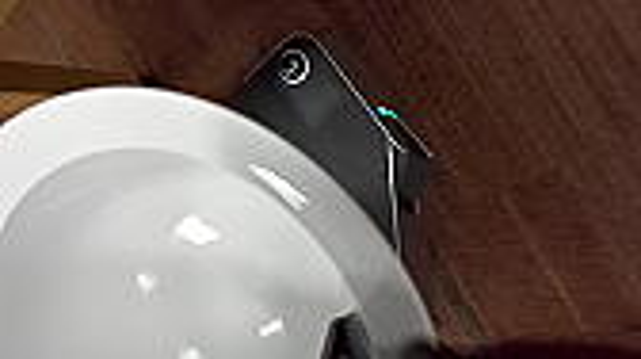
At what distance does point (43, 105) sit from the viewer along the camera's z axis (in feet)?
0.445

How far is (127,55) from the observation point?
105.6cm

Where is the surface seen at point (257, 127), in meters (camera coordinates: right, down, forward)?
(-0.022, -0.018, 0.121)

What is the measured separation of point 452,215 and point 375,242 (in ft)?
2.387

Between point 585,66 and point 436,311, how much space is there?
2.003 ft

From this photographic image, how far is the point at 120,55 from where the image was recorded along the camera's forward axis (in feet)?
3.506

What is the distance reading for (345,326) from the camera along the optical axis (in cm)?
11.9

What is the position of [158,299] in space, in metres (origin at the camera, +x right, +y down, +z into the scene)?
(-0.076, 0.057, 0.162)

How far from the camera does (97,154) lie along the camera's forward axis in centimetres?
13.8

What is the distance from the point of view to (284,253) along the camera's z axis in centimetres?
15.9

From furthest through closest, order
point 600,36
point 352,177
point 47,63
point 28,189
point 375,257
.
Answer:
point 47,63
point 600,36
point 352,177
point 28,189
point 375,257

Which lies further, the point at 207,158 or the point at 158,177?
the point at 158,177

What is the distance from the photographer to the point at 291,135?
58.0 cm

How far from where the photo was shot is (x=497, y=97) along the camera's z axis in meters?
0.702

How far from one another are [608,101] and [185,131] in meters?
0.791

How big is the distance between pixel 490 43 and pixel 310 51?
1.268 feet

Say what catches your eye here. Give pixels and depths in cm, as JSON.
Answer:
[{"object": "large white bowl", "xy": [143, 250], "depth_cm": 16.3}]

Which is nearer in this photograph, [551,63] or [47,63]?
[551,63]
